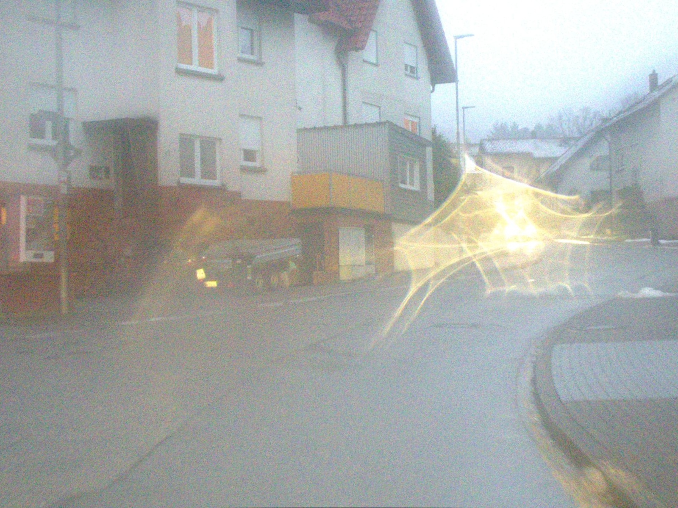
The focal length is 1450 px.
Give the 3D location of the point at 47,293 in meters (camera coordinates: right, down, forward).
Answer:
(-4.62, 0.62, 23.04)

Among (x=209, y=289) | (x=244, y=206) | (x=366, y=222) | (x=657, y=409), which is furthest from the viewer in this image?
(x=366, y=222)

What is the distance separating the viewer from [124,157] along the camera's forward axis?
33642mm

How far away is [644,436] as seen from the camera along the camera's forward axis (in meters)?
9.89

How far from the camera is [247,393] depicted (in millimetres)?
12624

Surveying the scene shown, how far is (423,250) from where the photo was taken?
44.8 metres

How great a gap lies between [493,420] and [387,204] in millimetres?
31433

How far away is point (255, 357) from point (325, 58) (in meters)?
35.1

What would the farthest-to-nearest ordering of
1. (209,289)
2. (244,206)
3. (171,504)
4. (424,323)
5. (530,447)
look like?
(244,206) → (209,289) → (424,323) → (530,447) → (171,504)

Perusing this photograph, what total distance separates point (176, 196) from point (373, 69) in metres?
20.3

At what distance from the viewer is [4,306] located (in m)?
21.9

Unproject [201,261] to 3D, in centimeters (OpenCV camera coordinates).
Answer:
(-280, 15, 2967)

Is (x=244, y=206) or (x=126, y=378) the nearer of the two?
(x=126, y=378)

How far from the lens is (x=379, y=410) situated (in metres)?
12.0

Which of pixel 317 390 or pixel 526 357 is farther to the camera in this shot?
pixel 526 357

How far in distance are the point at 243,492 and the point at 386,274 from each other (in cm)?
2977

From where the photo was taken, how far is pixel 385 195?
41.7m

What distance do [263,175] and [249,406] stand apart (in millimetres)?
26562

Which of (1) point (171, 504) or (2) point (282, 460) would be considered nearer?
(1) point (171, 504)

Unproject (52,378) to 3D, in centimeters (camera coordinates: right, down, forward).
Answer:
(-275, 119, 1394)

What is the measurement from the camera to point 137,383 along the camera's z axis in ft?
43.2

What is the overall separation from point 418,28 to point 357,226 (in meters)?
19.1

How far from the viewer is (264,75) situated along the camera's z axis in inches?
1500
